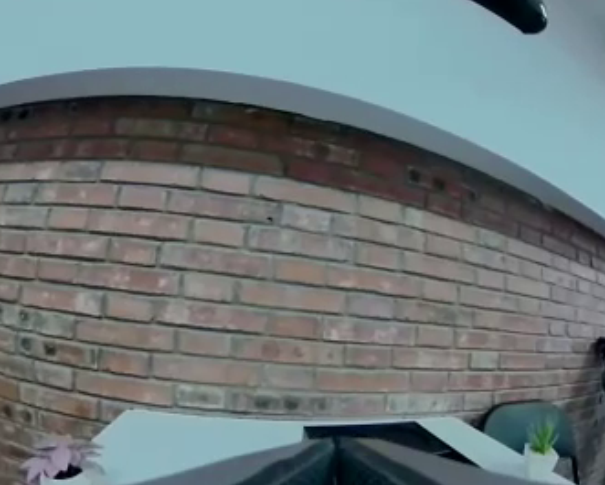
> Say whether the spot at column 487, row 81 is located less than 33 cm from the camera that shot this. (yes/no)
No
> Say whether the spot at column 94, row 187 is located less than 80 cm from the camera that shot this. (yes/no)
Yes
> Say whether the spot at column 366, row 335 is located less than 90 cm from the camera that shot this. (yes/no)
Yes
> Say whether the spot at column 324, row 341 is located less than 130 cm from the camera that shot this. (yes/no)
Yes
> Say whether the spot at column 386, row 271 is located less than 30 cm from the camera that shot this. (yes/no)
No
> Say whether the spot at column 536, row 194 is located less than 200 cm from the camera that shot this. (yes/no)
Yes
